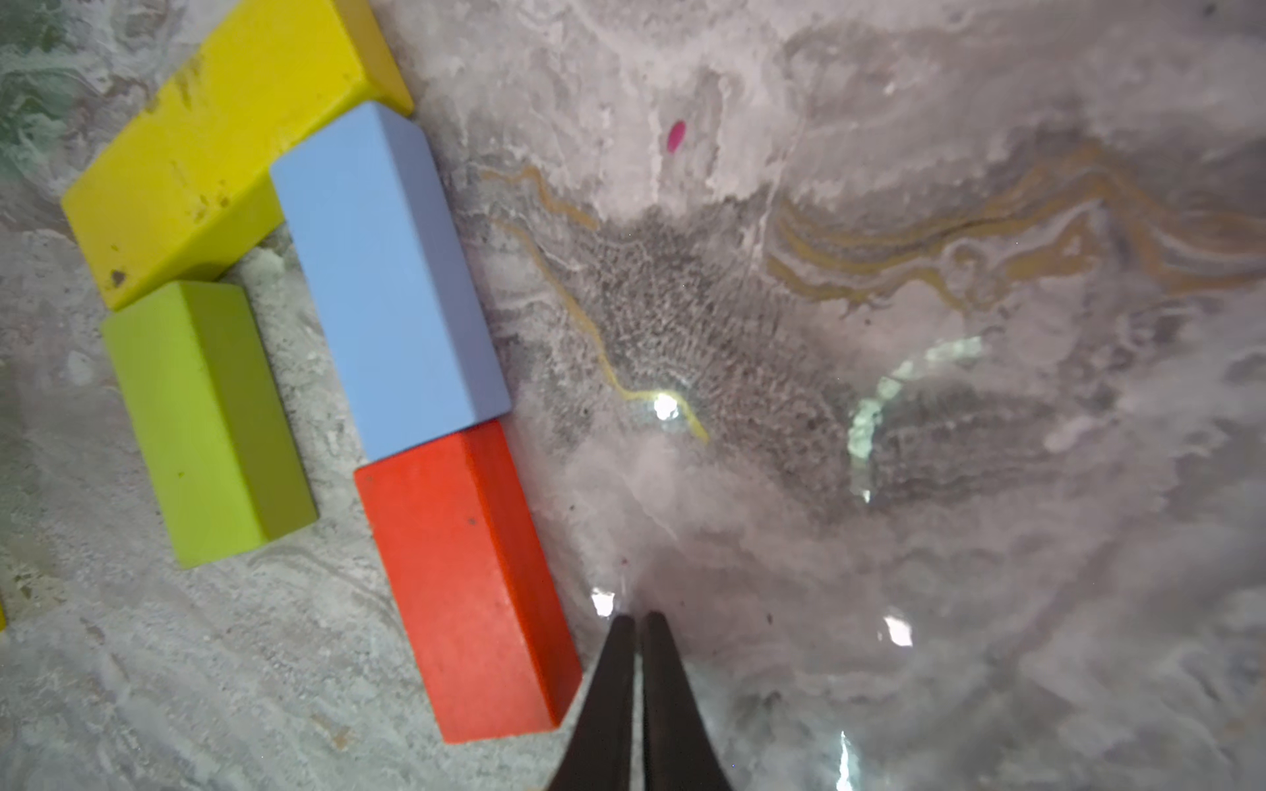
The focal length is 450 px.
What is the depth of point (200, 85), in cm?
9.3
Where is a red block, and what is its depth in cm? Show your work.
Pixel: (465, 575)
Edge pixels: (425, 444), (522, 734)
Apparent size = sqrt((522 - 425)^2 + (734 - 444)^2) = 306 px
Physical size: about 5.9 cm
Distance = focal length * physical size / apparent size = 450 * 5.9 / 306 = 8.7 cm
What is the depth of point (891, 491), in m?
0.083
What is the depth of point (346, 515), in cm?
11.5
